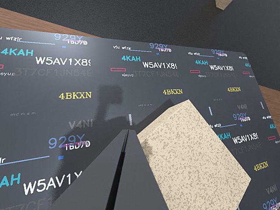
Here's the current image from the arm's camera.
### Which side of the fingers is the box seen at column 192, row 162 on, and how far over? (in millimeters)
Right by 78 mm

### Along the line the hand is pointing, how far ahead of the fingertips does the box lie? (in millimeters)
12 mm

### Vertically, in the gripper's view, how far is the box from the jaws' center line? (in millimeters)
Down by 46 mm

